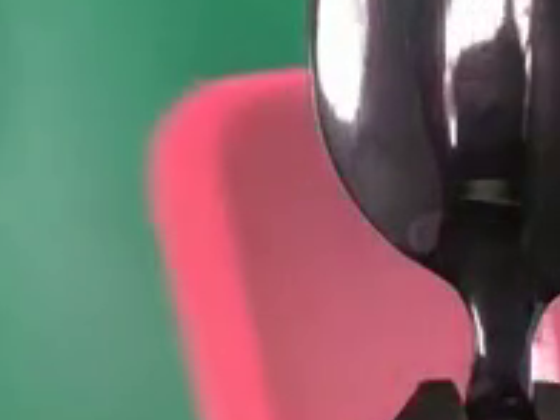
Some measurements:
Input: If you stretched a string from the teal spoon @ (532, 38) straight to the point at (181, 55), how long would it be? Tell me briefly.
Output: They're about 182 mm apart.
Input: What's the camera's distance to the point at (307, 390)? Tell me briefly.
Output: 276 mm, roughly.
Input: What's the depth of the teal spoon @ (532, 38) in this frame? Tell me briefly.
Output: That's 85 mm.
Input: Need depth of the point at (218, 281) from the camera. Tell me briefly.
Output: Close to 269 mm.
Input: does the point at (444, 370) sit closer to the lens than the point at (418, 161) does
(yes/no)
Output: no
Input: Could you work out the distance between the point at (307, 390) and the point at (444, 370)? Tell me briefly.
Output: About 42 mm apart.
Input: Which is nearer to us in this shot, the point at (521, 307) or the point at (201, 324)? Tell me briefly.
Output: Should be the point at (521, 307).
